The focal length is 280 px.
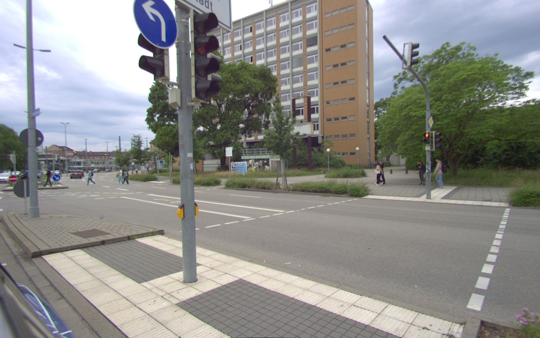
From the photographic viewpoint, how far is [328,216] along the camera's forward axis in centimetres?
956

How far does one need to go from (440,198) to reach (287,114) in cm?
1008

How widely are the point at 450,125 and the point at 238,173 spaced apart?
2425cm

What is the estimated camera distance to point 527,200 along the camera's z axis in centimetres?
1076

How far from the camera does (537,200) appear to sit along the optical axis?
10.6 m

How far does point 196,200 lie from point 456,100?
15.4 m

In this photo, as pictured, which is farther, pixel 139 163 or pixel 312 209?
pixel 139 163

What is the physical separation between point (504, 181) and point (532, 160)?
28.1 ft

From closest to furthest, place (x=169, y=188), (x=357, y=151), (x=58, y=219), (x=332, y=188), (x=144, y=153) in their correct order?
(x=58, y=219) < (x=332, y=188) < (x=169, y=188) < (x=144, y=153) < (x=357, y=151)

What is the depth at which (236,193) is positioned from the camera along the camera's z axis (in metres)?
20.0

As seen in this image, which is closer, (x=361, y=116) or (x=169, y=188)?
(x=169, y=188)

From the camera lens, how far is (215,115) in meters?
41.1

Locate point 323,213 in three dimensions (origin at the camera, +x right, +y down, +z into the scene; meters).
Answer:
(2.11, 1.60, 10.33)

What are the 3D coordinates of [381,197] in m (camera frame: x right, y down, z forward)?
(6.16, 1.54, 14.94)

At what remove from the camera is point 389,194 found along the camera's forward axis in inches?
623

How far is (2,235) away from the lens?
705 centimetres

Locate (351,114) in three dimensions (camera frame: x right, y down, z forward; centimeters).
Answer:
(1749, -1058, 5710)

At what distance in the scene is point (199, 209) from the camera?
39.4 ft

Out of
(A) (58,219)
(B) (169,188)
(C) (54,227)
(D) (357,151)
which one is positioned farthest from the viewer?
(D) (357,151)

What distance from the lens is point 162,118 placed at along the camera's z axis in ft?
149

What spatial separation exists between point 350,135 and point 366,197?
4440 cm

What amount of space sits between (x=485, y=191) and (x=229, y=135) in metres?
32.0

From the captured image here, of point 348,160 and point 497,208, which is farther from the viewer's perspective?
point 348,160
